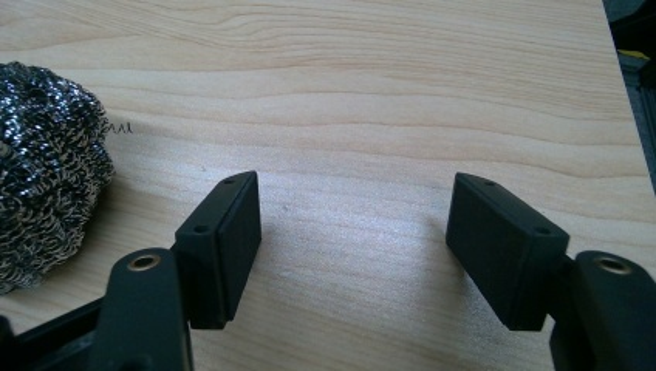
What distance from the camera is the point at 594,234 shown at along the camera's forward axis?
0.11 metres

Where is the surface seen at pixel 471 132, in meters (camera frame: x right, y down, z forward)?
(0.055, -0.020, 0.129)

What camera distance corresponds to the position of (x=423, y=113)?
0.13 m

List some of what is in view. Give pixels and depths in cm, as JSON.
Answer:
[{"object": "scourer", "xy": [48, 173], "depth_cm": 7.8}]

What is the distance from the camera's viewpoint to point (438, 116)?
0.13 meters

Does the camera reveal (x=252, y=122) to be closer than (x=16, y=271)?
No

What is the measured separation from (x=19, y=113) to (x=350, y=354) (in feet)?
0.33

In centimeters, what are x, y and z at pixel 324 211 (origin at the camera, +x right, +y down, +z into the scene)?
(-0.1, 0.9, 11.3)

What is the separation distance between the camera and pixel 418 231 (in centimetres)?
10.9

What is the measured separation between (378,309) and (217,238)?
0.181ft

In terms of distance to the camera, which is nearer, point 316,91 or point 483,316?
point 483,316

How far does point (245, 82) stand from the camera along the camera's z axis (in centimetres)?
14.0

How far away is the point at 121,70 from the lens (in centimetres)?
14.3

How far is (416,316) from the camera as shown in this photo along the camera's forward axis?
0.10 metres

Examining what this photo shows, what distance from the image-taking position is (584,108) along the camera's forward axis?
13.6 centimetres

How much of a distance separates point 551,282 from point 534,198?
0.194ft

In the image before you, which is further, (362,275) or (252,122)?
(252,122)

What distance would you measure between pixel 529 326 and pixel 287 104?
0.11 meters
